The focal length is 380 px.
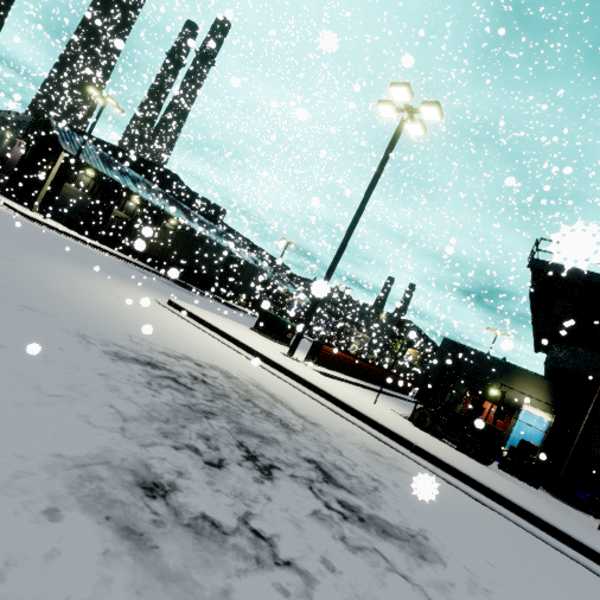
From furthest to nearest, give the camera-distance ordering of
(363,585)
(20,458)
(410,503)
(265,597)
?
(410,503), (363,585), (20,458), (265,597)

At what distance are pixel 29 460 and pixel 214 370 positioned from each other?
4.72 meters

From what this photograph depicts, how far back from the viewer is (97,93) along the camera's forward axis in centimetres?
2802

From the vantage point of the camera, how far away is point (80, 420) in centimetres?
308

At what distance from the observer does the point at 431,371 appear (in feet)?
87.1

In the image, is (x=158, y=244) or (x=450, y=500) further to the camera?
(x=158, y=244)

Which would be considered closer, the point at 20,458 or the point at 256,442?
the point at 20,458

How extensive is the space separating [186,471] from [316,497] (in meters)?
1.34

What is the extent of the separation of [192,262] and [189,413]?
28157 mm

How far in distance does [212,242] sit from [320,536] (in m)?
30.3

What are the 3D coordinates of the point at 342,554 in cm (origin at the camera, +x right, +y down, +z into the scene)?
(33, 197, 284)

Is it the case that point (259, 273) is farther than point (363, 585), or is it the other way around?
point (259, 273)

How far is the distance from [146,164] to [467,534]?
44672 mm

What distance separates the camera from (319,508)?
343 centimetres

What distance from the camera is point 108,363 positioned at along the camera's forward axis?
15.5 feet

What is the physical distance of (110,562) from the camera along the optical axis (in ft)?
6.08

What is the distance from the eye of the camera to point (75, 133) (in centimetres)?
3589

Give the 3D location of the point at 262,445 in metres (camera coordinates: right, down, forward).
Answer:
(-0.43, 1.70, 4.37)

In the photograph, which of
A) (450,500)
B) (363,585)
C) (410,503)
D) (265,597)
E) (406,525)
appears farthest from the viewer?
(450,500)

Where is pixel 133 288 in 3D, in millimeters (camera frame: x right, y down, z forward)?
(-6039, -368, 14135)

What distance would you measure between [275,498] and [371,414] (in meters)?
5.81

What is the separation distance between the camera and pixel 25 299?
590 centimetres

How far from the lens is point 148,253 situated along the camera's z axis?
115 feet
